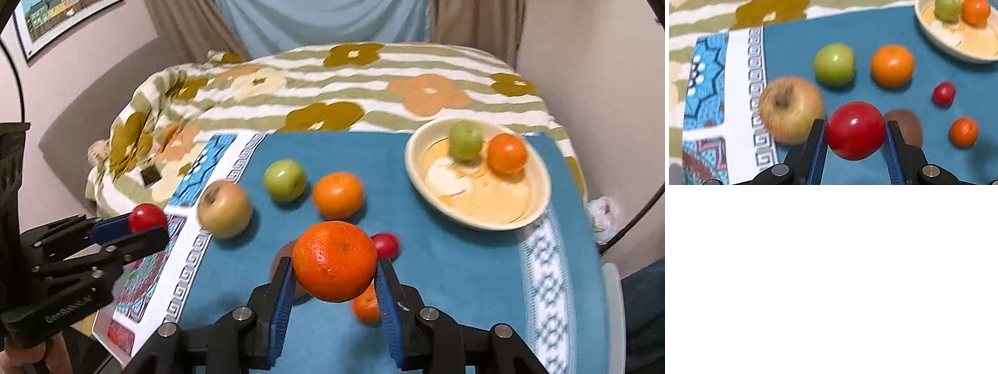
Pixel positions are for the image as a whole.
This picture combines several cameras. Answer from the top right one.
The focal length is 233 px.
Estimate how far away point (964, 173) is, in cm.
23.6
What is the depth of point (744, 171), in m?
0.221
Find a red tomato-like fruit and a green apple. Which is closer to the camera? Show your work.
Red tomato-like fruit: pixel (855, 130), depth: about 10.3 cm
Green apple: pixel (834, 63), depth: about 27.7 cm
Comparison: 10.3 < 27.7
Closer: red tomato-like fruit
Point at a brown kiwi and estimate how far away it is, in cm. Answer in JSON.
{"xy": [908, 125], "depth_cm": 24.0}
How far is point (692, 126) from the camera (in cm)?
24.2
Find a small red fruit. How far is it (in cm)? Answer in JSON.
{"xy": [943, 94], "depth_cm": 28.4}
